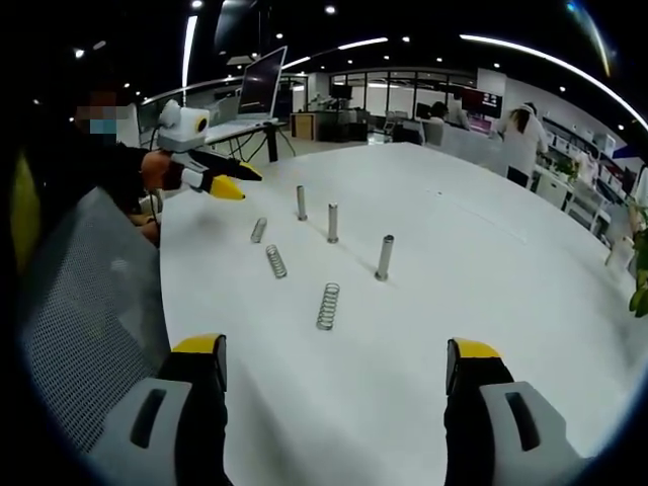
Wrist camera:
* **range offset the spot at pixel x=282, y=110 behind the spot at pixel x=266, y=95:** 4375 millimeters
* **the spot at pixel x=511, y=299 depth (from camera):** 212 millimeters
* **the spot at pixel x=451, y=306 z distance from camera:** 215 millimeters
